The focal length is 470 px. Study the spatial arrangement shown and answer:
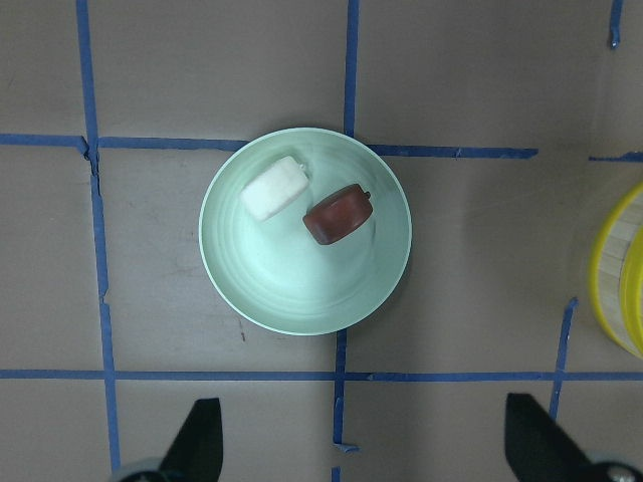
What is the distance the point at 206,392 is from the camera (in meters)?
0.50

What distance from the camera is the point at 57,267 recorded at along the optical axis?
1.511ft

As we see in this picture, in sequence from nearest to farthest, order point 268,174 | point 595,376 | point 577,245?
point 268,174 → point 577,245 → point 595,376

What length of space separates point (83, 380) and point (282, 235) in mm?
261

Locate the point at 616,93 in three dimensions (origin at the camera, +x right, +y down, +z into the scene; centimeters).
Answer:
(28.1, -14.3, 44.6)

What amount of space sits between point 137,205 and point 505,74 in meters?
0.37

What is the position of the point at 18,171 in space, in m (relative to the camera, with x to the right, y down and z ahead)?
(-0.288, -0.068, 0.438)

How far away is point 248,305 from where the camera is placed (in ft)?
1.50

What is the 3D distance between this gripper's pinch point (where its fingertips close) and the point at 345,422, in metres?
0.38

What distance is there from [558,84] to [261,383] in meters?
0.42

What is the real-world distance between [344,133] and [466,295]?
0.21 meters

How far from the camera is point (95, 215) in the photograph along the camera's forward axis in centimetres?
45.1

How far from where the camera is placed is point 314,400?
1.656 ft

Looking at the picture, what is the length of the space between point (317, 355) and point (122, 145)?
0.29 metres

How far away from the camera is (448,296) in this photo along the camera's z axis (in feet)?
1.59

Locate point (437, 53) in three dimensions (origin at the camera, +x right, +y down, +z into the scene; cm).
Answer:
(10.5, -17.6, 43.2)

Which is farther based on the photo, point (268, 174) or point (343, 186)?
point (343, 186)

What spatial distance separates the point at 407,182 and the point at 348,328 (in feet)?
0.54

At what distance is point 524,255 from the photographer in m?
0.48

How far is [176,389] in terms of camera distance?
0.49m

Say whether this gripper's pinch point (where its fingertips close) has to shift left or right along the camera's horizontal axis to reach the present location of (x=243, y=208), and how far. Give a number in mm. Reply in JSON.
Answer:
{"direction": "left", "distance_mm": 90}

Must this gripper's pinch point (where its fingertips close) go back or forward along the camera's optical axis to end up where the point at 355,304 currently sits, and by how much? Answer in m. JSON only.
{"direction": "forward", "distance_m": 0.307}

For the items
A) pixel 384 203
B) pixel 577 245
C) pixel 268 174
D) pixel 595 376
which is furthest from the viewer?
pixel 595 376

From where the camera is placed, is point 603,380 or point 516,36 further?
point 603,380

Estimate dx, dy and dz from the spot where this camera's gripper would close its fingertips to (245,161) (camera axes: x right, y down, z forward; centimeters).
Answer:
(-8.4, -13.2, 26.8)

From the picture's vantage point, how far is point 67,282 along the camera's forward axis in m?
0.46
